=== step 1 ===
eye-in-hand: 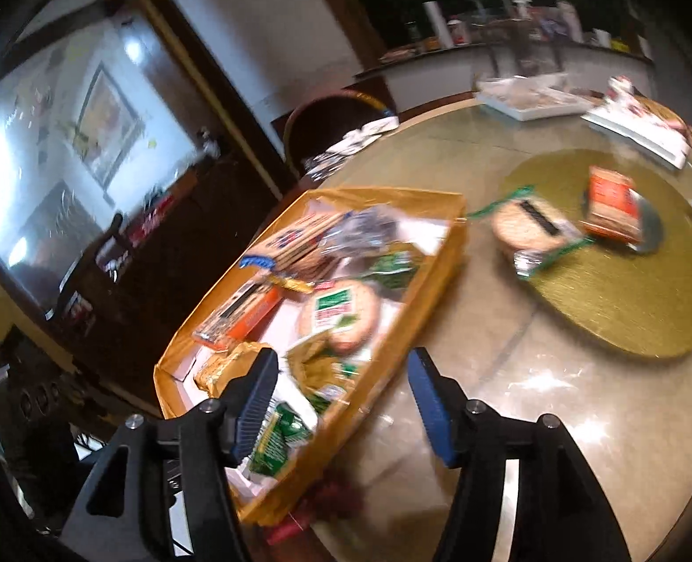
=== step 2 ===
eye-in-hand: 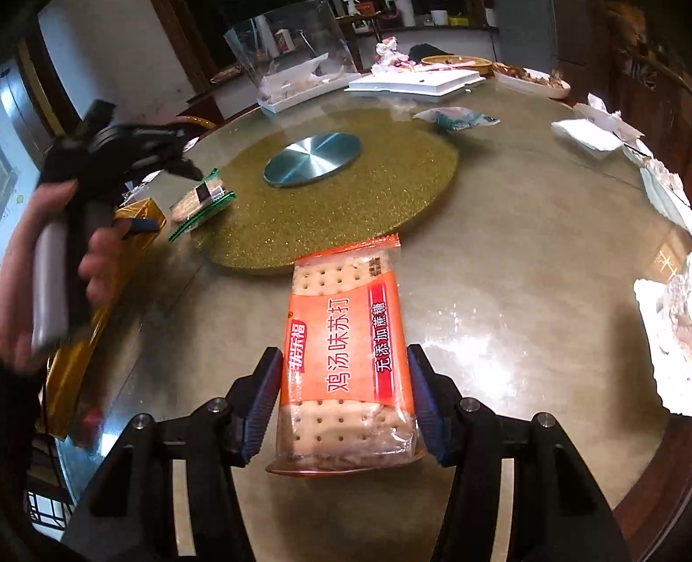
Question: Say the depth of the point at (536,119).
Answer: Relative to the camera, the point at (536,119) sits at a depth of 29 centimeters.

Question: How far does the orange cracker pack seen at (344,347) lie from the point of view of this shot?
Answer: The orange cracker pack seen at (344,347) appears at a camera distance of 11 centimeters.

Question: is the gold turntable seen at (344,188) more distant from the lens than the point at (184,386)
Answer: yes

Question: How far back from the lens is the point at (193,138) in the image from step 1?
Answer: Relative to the camera, the point at (193,138) in the image from step 1 sits at a depth of 119 centimeters.

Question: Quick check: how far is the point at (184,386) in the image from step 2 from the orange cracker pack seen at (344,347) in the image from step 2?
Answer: The distance separating the point at (184,386) in the image from step 2 and the orange cracker pack seen at (344,347) in the image from step 2 is roughly 16 centimeters.

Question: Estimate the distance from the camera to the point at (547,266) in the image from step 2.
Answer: The camera sees the point at (547,266) in the image from step 2 at a depth of 16 centimeters.

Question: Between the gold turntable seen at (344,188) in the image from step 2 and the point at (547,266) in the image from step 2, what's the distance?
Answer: distance from the gold turntable seen at (344,188) in the image from step 2 to the point at (547,266) in the image from step 2 is roughly 19 centimeters

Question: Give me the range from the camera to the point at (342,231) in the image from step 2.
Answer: The distance from the camera to the point at (342,231) in the image from step 2 comes out to 21 centimeters.

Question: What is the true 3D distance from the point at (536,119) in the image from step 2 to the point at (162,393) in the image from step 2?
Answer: The point at (162,393) in the image from step 2 lies at a distance from the point at (536,119) in the image from step 2 of about 58 centimeters.

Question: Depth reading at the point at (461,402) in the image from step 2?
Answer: The camera is separated from the point at (461,402) in the image from step 2 by 8 centimeters.

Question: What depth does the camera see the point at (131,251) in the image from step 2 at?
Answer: The point at (131,251) in the image from step 2 appears at a camera distance of 24 centimeters.

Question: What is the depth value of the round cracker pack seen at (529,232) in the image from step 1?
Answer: Relative to the camera, the round cracker pack seen at (529,232) in the image from step 1 sits at a depth of 19 centimeters.

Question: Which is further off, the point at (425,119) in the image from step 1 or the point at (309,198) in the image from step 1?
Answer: Checking the point at (425,119) in the image from step 1 against the point at (309,198) in the image from step 1, the farther from the camera turns out to be the point at (425,119) in the image from step 1.

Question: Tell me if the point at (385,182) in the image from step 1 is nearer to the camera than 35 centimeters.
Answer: no

